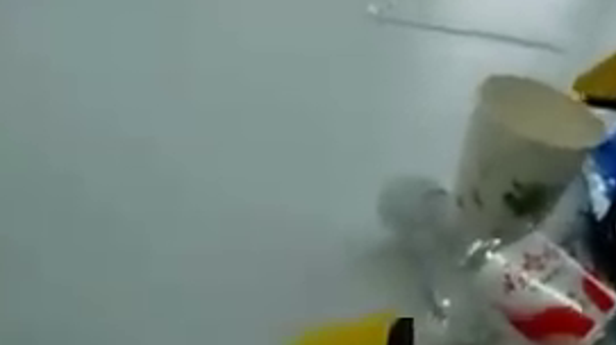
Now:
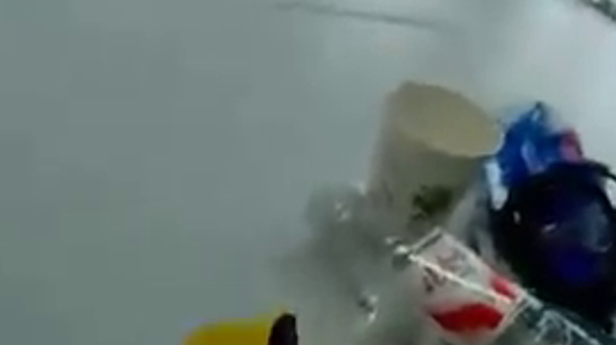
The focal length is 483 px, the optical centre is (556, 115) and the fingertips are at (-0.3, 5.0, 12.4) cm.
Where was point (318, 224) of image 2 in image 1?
[395, 221]
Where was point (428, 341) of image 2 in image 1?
out of view
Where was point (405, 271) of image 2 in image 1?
[482, 273]
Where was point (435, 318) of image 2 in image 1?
[515, 326]
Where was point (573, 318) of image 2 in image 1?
out of view
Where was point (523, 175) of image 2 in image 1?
out of view
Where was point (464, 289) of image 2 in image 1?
[553, 293]
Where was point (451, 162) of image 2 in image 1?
[548, 153]
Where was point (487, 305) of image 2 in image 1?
[579, 310]
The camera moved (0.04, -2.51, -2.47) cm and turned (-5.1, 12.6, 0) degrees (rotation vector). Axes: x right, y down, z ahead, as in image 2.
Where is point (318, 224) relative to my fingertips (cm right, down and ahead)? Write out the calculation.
In image 1: (395, 221)
Lens distortion: too large to triangulate
Estimated depth ≈ 21.3 cm
Right of the camera ≈ -11.7 cm
Down from the camera ≈ 5.4 cm
From the fingertips = (right, down, depth) − fingertips = (-11.7, 5.4, 21.3) − (-0.3, 5.0, 12.4) = (-11.4, 0.4, 8.9) cm
Between the fingers? no
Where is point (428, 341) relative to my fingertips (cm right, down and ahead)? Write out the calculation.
In image 1: out of view, so can't triangulate
Estimated depth ≈ 18.7 cm
Right of the camera ≈ -5.5 cm
Down from the camera ≈ 9.8 cm
From the fingertips = (right, down, depth) − fingertips = (-5.5, 9.8, 18.7) − (-0.3, 5.0, 12.4) = (-5.2, 4.8, 6.3) cm
Between the fingers? no
